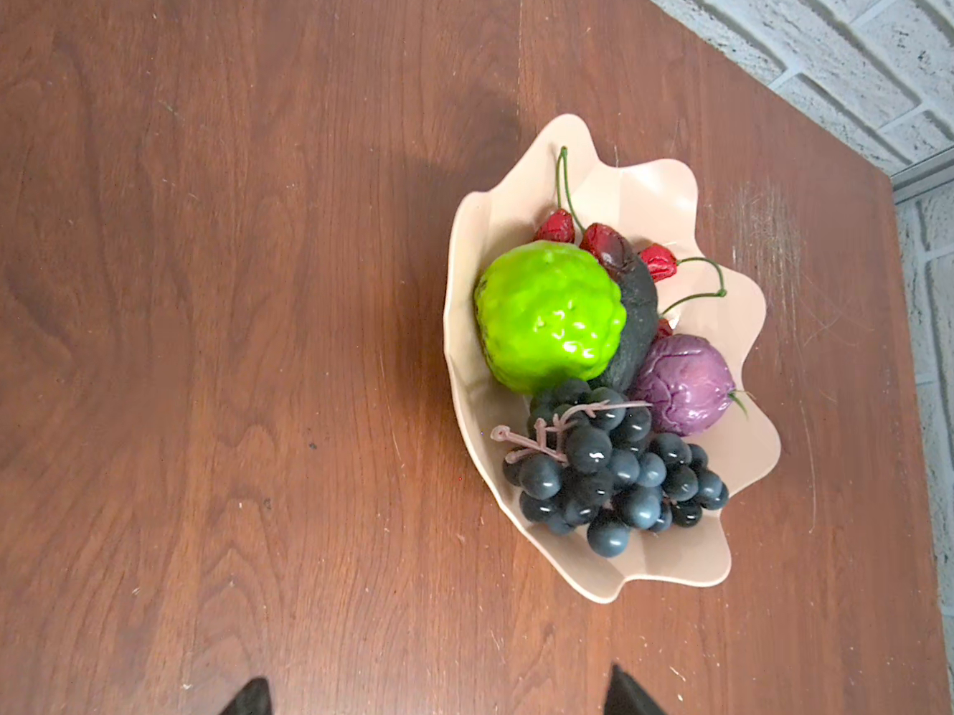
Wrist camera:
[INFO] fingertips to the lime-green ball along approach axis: 18.0 cm
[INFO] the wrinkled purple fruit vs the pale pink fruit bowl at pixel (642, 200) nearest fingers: the wrinkled purple fruit
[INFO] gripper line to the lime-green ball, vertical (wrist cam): up 2.2 cm
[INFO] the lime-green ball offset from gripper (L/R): right 5.8 cm
